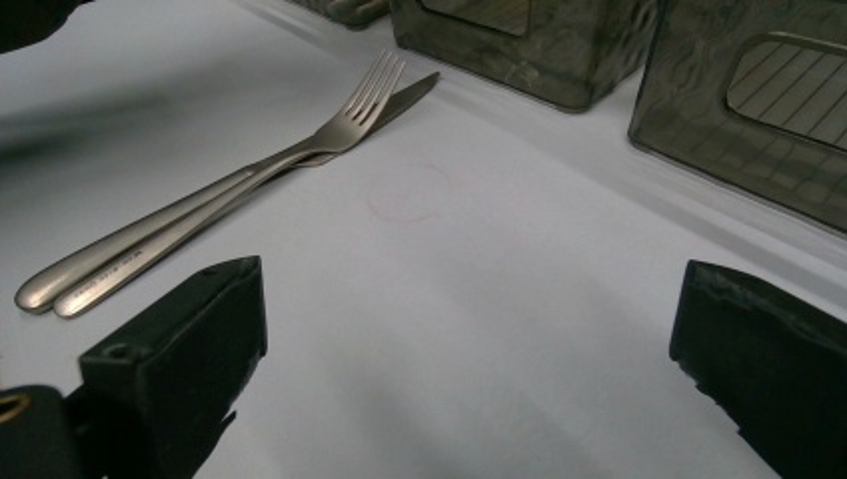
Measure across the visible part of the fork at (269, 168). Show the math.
True size ≈ 18.8 cm
Edges: (60, 314), (399, 78)
Size in the image = √((399 − 60)² + (314 − 78)²) = 413 px
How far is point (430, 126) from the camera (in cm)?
23.2
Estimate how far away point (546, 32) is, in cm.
20.7
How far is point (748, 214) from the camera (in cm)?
16.8
